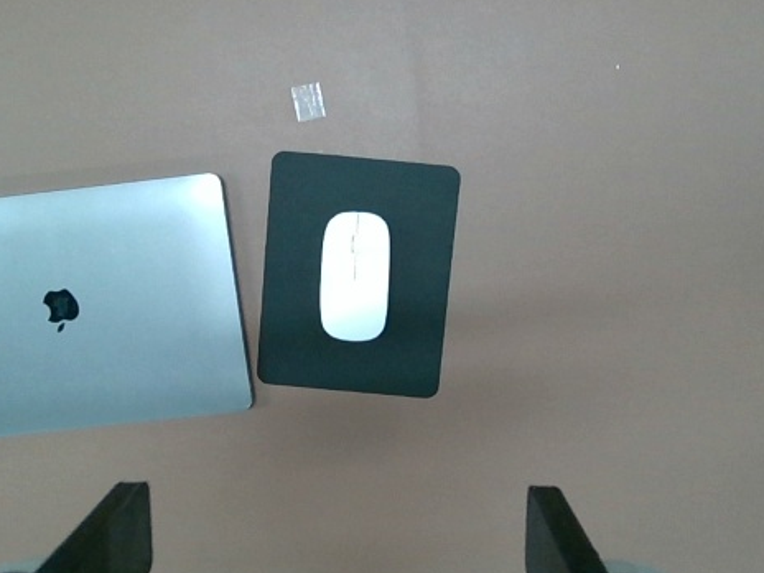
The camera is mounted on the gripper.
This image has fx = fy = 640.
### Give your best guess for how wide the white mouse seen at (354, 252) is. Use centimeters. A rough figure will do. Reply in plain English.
Side to side, the width of the white mouse seen at (354, 252) is about 6cm.

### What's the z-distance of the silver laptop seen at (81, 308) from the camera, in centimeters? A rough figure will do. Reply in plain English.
The silver laptop seen at (81, 308) appears at a camera distance of 55cm.

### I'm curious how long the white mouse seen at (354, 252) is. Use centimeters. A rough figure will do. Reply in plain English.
The longest side of the white mouse seen at (354, 252) is approximately 11cm.

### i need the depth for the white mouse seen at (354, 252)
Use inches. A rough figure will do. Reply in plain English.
Measured from the camera, the white mouse seen at (354, 252) is 22in away.

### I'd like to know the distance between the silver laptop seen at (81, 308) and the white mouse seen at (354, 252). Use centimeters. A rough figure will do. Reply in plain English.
A straight line from the silver laptop seen at (81, 308) to the white mouse seen at (354, 252) would be 24cm long.

